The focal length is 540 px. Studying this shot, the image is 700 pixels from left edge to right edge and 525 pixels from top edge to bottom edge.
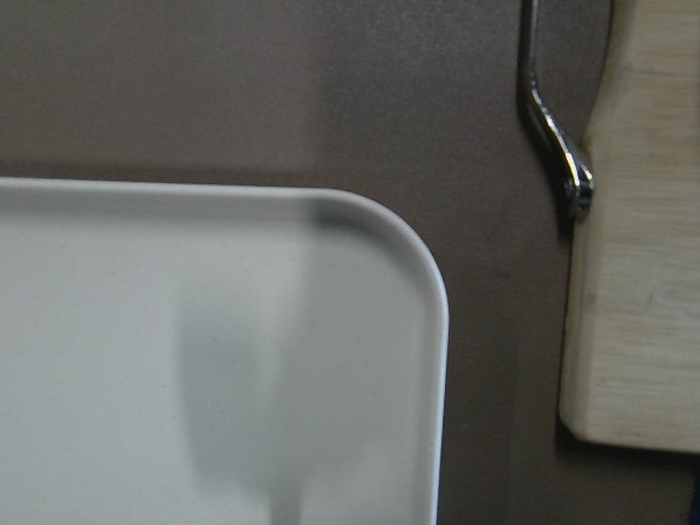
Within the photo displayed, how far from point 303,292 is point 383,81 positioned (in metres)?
0.065

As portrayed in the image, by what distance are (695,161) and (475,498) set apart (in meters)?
0.108

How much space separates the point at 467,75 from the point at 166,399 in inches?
5.12

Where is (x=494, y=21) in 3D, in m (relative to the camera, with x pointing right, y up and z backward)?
(0.040, 0.067, -0.150)

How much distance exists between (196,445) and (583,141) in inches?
5.57

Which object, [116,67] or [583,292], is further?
[116,67]

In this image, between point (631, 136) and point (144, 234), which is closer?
point (631, 136)

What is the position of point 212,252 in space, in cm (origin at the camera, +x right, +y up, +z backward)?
(-4.1, 0.3, -15.9)

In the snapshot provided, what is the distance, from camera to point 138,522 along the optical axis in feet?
0.540

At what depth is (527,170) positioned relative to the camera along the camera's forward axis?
5.93 inches

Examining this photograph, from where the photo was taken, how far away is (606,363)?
0.445ft

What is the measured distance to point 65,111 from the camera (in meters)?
0.165

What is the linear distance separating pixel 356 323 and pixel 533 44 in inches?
3.63

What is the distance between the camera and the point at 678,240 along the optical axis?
0.132 metres

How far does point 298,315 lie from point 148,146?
0.069 metres

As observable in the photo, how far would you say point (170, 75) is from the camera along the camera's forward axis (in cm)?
16.1

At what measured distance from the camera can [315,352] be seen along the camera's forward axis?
157 millimetres

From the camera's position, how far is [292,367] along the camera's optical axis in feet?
0.519

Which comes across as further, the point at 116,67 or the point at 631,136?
the point at 116,67

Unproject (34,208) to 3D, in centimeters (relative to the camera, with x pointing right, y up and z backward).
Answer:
(-9.7, 1.7, -16.4)

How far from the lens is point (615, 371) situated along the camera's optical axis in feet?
0.444
